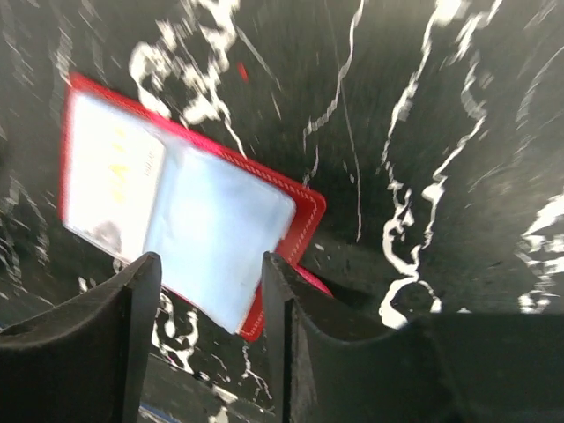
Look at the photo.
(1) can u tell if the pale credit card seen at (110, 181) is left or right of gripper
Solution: left
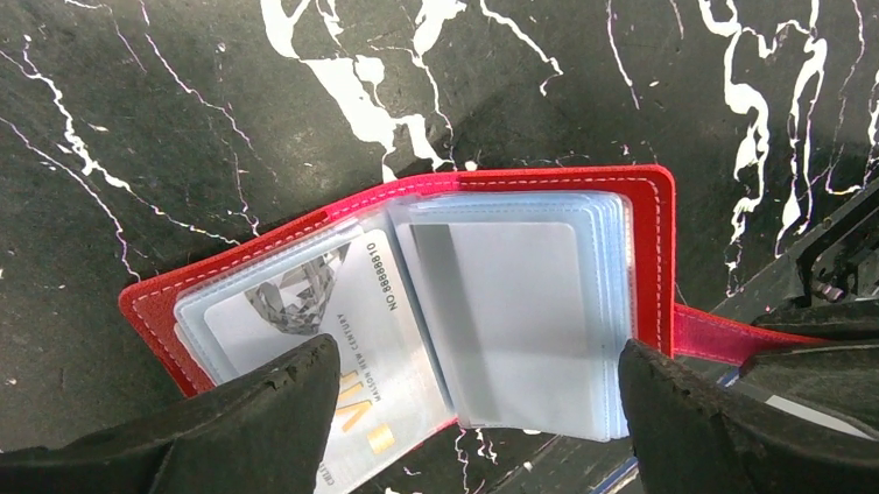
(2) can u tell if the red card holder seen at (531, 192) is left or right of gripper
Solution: right
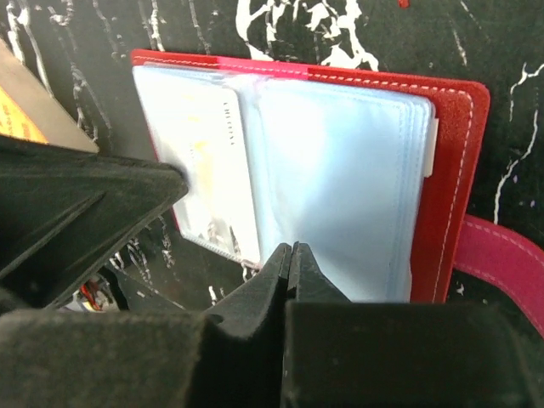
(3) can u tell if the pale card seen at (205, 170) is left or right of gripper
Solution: left
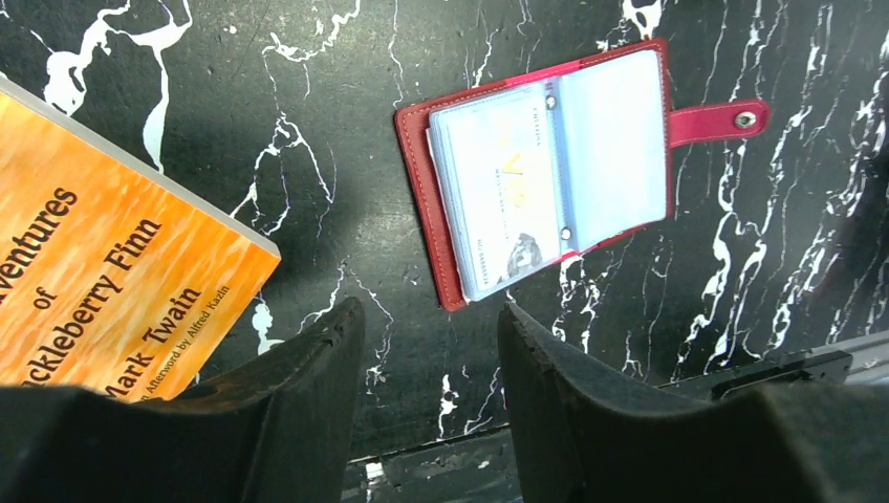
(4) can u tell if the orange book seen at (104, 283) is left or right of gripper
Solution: left
